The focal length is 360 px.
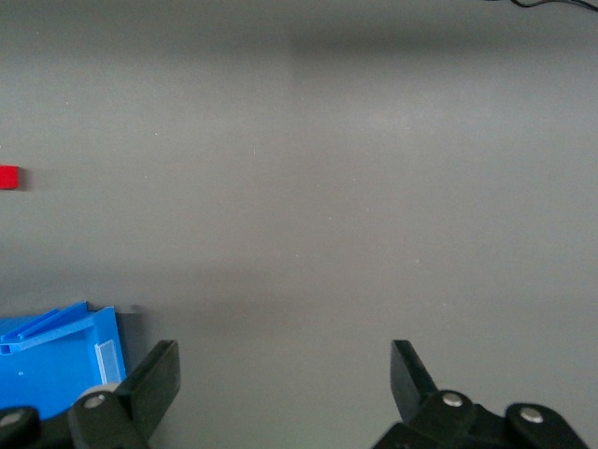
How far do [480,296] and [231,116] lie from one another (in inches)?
19.20

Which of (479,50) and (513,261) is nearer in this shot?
(479,50)

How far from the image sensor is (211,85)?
1.801ft

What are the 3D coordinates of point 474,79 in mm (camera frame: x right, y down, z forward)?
(255, -216, 529)

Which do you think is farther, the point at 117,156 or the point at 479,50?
the point at 117,156

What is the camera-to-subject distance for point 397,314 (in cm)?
59.2

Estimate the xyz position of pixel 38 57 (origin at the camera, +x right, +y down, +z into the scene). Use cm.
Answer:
(-40.6, -26.0, 55.5)

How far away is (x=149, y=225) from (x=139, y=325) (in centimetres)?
17.7

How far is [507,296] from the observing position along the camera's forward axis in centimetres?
57.9

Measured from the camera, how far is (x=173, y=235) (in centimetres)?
58.9

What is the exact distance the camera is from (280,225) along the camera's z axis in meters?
0.578

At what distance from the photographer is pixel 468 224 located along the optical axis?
1.849 feet

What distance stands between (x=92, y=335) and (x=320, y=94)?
493 mm

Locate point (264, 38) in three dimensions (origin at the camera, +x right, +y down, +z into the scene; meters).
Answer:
(-0.054, -0.278, 0.534)

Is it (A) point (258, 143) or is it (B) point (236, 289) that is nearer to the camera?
(A) point (258, 143)

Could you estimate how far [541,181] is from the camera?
1.796 feet

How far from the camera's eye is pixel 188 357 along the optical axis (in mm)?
623

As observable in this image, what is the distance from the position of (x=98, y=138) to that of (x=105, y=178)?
62mm

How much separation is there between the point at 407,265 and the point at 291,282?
188 mm

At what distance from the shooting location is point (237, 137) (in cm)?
55.9

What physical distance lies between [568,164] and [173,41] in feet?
2.051
